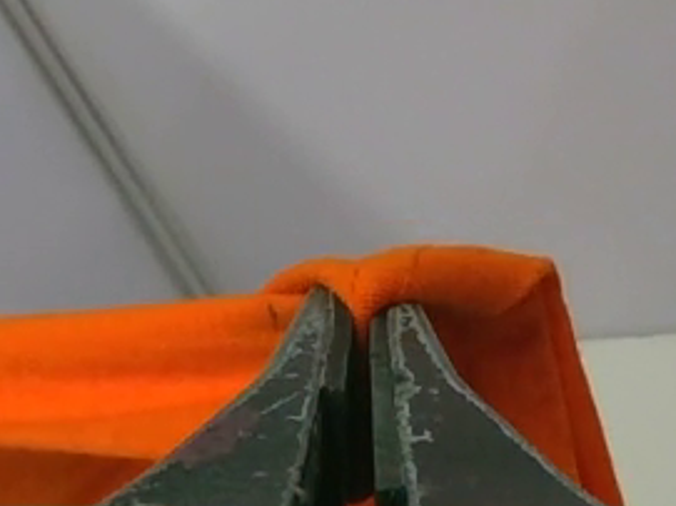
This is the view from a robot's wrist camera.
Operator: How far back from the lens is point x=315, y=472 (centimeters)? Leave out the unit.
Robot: 8.5
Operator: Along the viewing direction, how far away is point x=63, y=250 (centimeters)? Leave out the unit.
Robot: 117.2
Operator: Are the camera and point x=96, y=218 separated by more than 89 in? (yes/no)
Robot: no
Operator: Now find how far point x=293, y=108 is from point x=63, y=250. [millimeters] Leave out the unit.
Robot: 301
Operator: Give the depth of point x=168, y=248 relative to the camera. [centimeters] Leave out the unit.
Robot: 127.1
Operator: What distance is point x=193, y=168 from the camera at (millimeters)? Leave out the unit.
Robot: 1200
